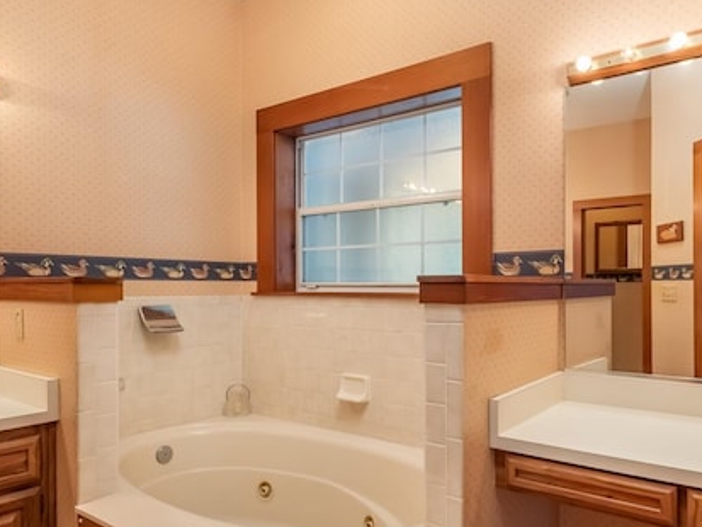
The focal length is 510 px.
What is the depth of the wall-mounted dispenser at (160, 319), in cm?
254.3
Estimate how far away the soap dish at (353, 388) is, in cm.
248.2
